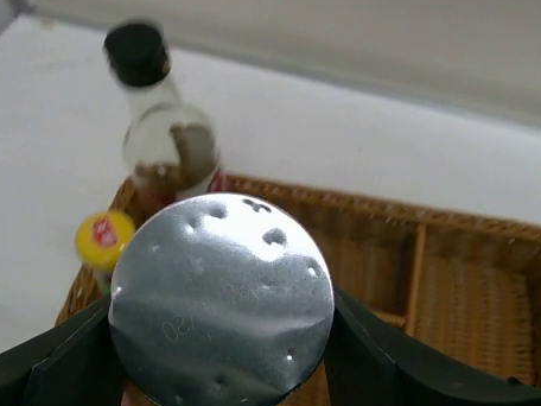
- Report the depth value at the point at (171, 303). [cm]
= 10.9
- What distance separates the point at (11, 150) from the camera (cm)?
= 54.5
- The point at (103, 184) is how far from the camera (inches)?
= 20.1
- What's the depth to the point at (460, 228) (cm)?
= 39.7
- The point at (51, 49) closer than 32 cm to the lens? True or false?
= false
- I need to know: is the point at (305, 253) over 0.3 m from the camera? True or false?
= false
